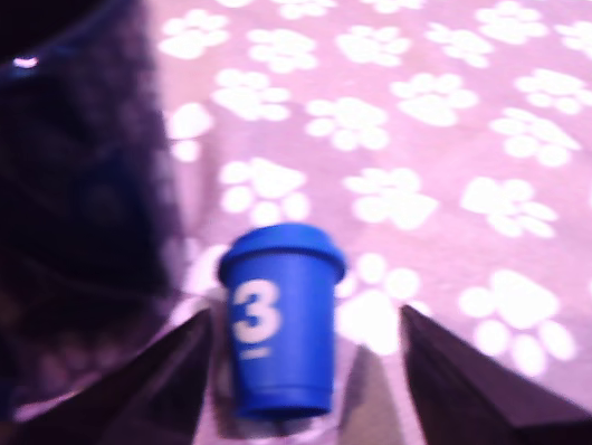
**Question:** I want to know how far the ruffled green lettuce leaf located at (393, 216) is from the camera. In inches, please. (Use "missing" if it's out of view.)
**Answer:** missing

**Question:** Give the pixel coordinates of the table. (Use "missing" if it's out of view.)
**Answer:** (504, 106)

**Question:** How much distance separates the camera from the spot at (519, 114) (inches)?
**Answer:** 8.4

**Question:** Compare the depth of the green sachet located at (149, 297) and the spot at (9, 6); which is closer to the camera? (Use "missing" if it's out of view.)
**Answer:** missing

